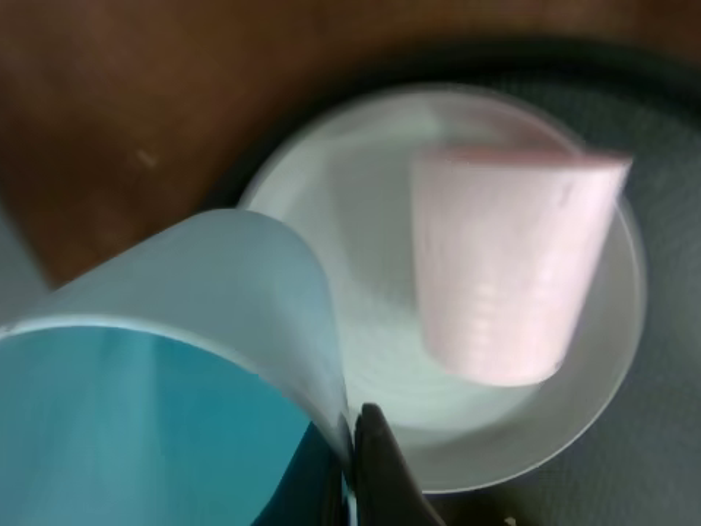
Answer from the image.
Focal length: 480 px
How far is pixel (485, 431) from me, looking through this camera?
Around 9.7 inches.

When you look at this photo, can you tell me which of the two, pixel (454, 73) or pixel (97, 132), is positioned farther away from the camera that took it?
Pixel (97, 132).

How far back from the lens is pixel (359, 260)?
Around 9.4 inches.

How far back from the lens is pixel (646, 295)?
Around 9.0 inches.

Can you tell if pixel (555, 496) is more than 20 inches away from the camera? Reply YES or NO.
NO.

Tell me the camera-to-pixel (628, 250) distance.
Around 8.8 inches.

